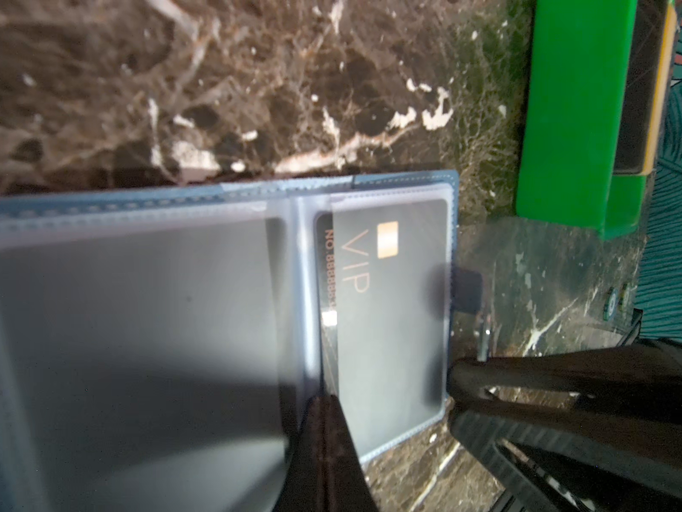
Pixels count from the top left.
Point [380, 419] lies at roughly 11.5 centimetres from the camera.
Along the camera's viewing axis, point [484, 156] is 15.0 centimetres out.
The range from the camera to point [200, 422] is 6.9 centimetres.
The z-distance from the camera to point [165, 273] is 6.0 centimetres.
